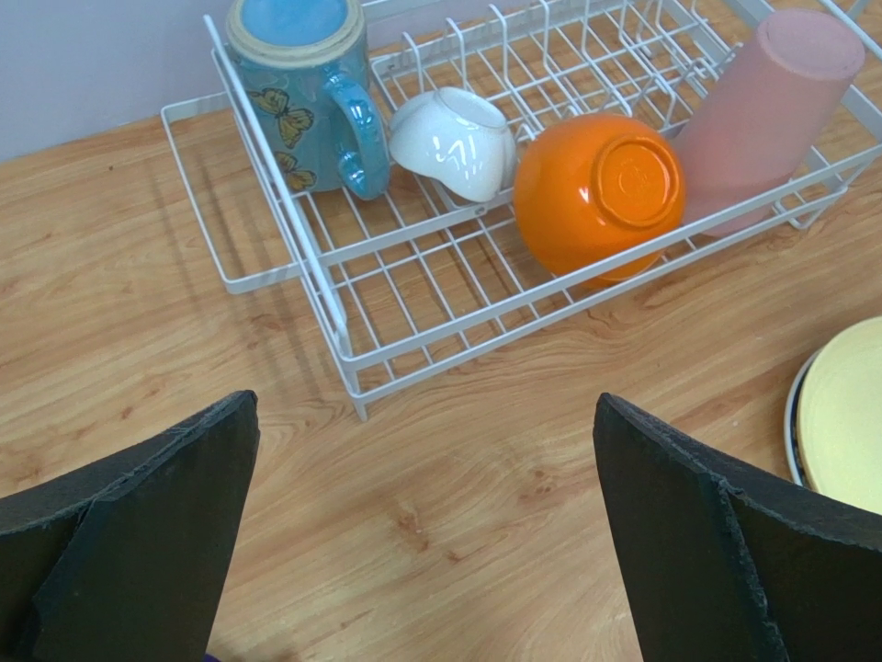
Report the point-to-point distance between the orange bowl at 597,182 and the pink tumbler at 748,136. 10.1 cm
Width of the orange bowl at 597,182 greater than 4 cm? yes
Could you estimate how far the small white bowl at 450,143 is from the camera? 38.7 cm
